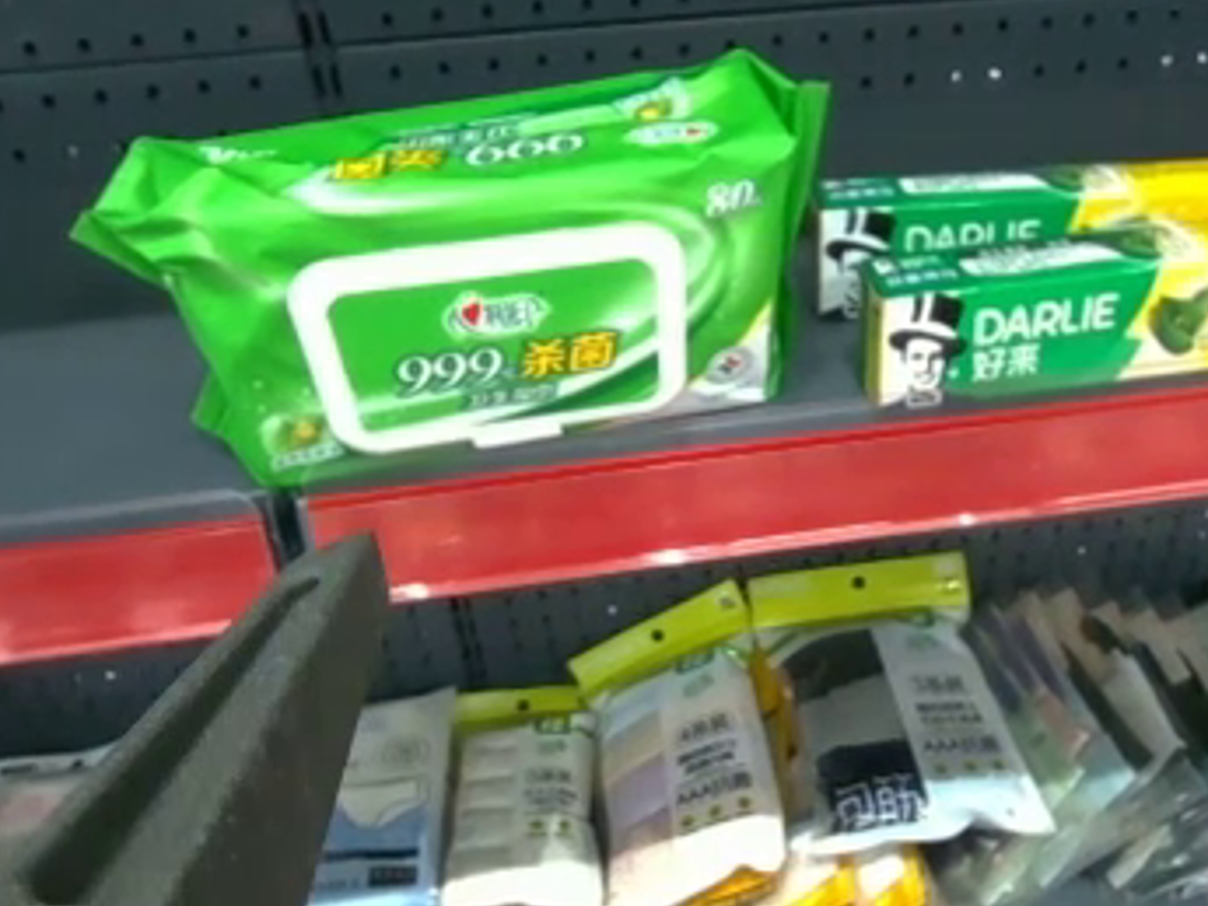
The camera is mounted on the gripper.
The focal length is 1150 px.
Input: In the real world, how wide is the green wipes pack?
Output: 0.110 m.
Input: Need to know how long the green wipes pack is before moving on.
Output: 0.189 m.
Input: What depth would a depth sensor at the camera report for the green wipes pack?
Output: 0.349 m.
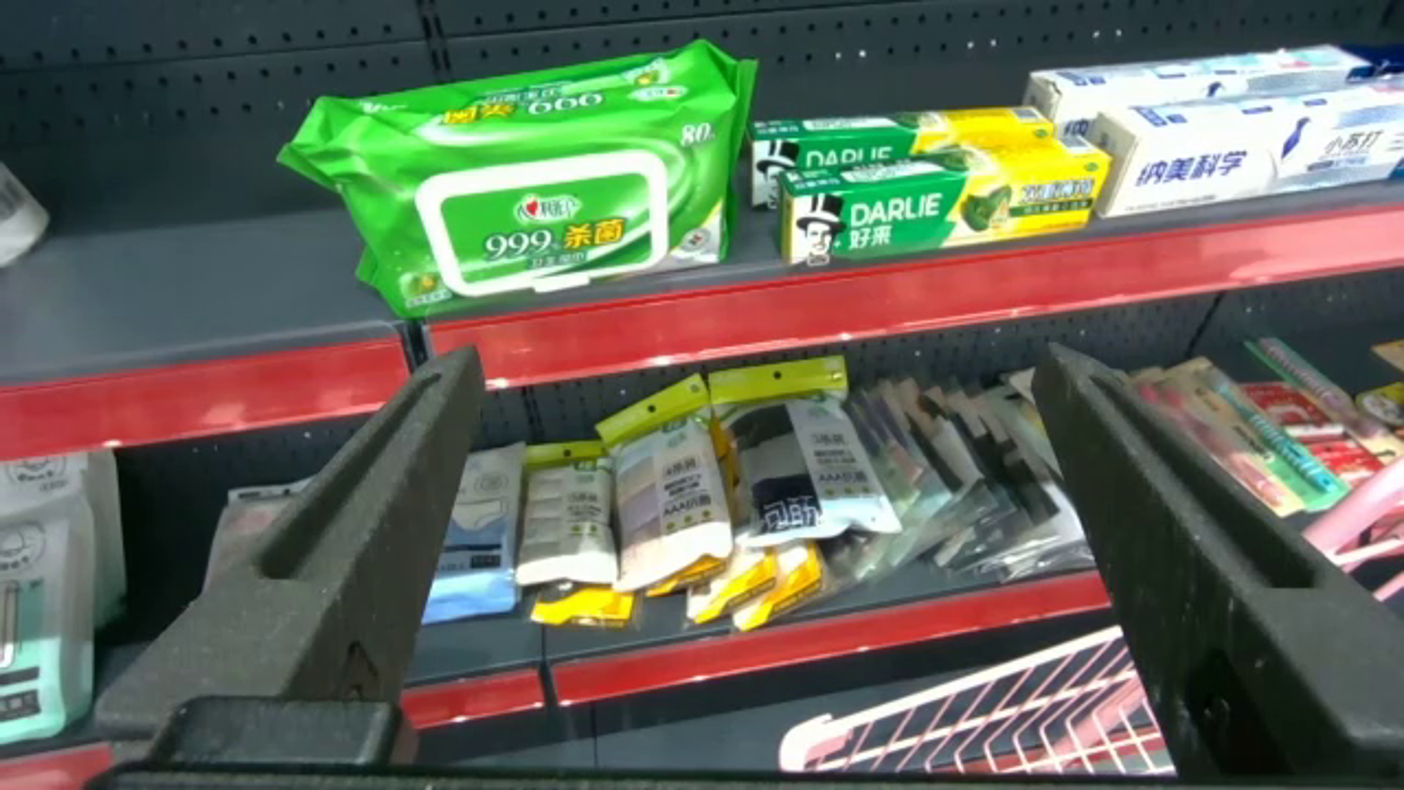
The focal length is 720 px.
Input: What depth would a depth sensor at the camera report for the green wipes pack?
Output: 0.339 m.
